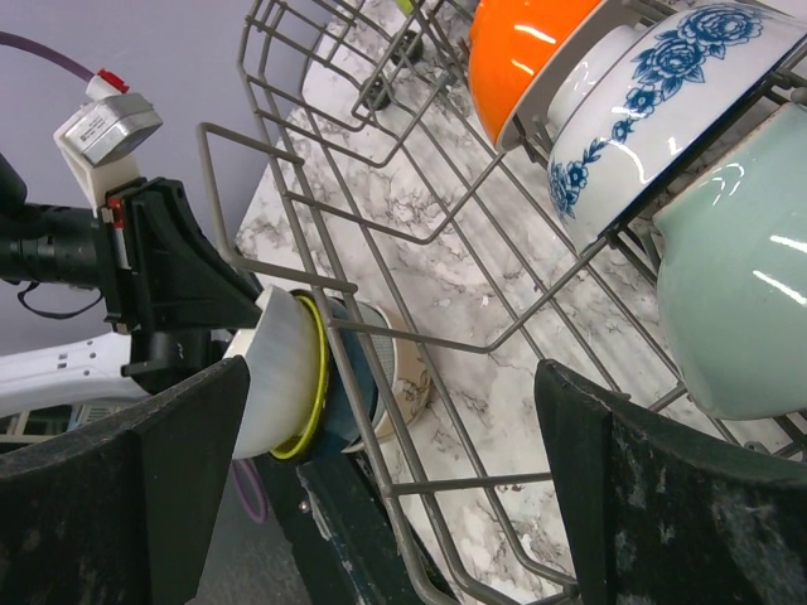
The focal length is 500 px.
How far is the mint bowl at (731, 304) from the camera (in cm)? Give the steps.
Actual span: about 8.4 cm
Edges: (730, 150), (730, 420)
Span in the image = 420 - 150 = 270 px
Distance from the camera = focal length * actual span / span in the image = 500 * 8.4 / 270 = 15.6 cm
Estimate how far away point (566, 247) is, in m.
0.33
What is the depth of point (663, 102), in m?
0.17
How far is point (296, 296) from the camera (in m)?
0.34
